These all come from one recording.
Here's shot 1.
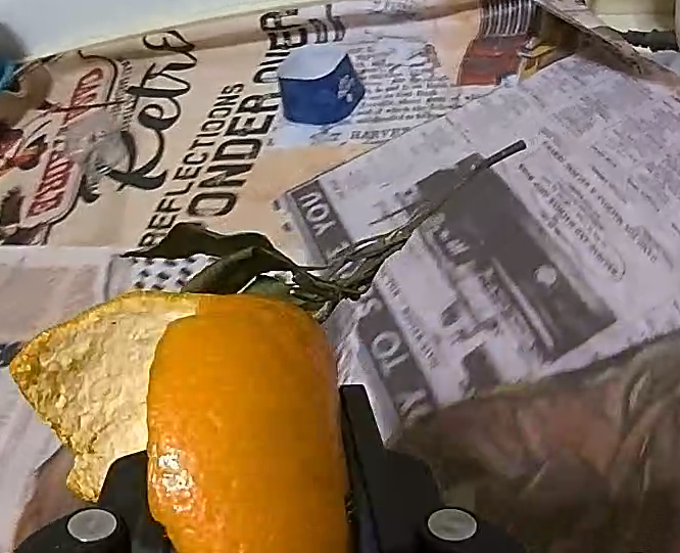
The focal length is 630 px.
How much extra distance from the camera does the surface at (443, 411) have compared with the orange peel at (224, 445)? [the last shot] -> 23.3 centimetres
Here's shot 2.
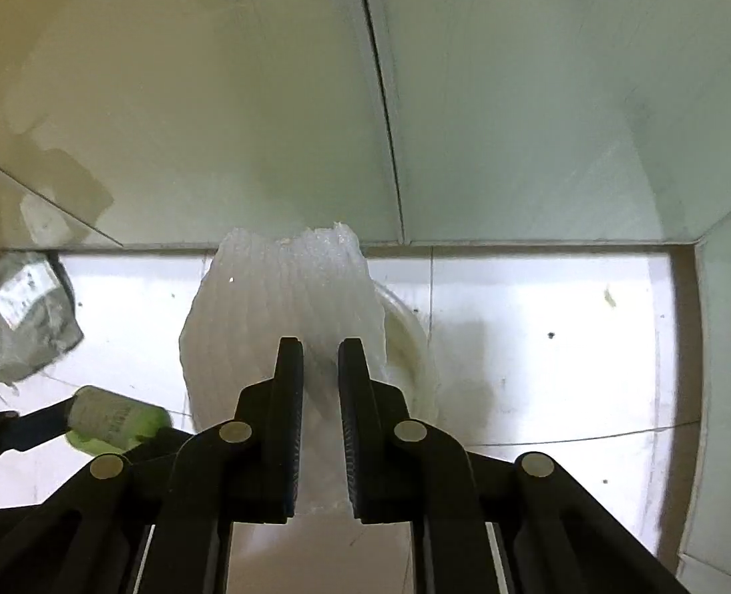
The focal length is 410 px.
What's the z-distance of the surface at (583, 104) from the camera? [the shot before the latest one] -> 44.3 centimetres
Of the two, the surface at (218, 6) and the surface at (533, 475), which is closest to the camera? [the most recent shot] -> the surface at (533, 475)
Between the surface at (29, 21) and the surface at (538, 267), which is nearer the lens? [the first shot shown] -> the surface at (538, 267)
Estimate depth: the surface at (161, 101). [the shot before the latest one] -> 58.6 centimetres
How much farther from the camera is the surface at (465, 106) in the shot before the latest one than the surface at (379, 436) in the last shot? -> 39.2 centimetres
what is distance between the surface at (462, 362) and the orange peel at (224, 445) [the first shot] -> 26.3 centimetres
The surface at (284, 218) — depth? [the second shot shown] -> 35.0 centimetres
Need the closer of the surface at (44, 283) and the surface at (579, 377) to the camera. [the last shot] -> the surface at (579, 377)
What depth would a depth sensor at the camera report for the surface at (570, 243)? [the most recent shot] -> 37.4 centimetres
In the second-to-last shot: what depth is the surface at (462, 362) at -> 33.2 centimetres
